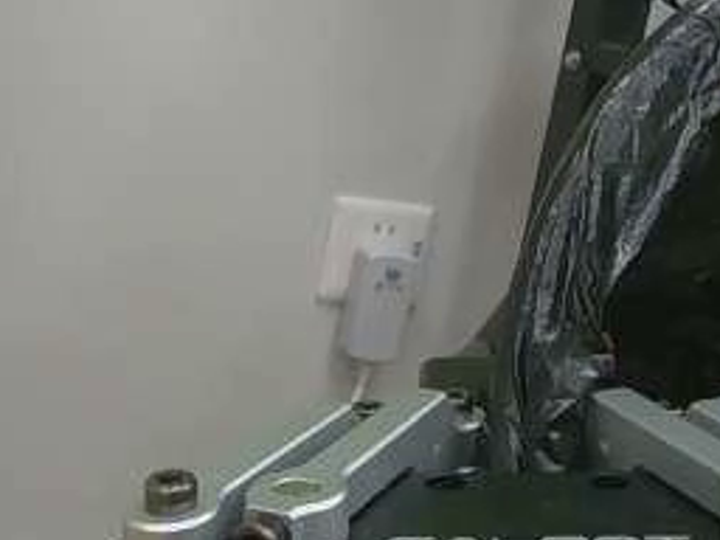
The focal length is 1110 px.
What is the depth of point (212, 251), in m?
0.828
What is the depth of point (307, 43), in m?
0.828
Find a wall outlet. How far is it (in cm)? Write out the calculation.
Location: (369, 226)
Edges: (324, 247), (422, 258)
Size in the image = √((422 − 324)² + (258 − 247)²) = 99 px
Physical size ≈ 8.0 cm
Distance from the camera = focal length × physical size / size in the image = 1110 × 8.0 / 99 = 89.7 cm
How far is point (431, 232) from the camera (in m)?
0.899
